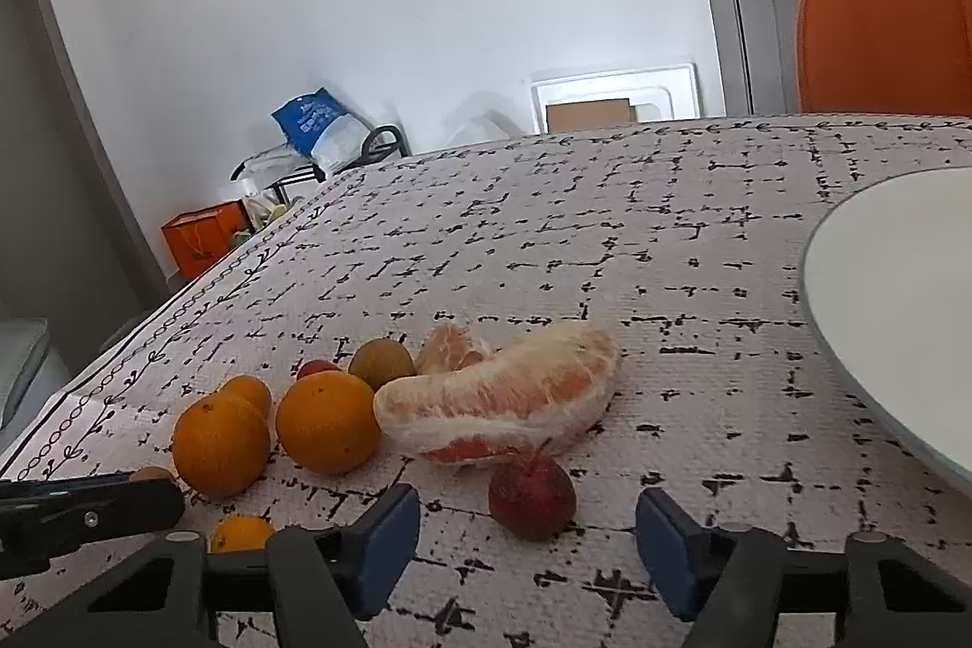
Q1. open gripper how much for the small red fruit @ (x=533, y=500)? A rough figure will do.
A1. 1 in

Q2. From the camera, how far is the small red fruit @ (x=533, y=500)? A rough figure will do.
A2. 7 in

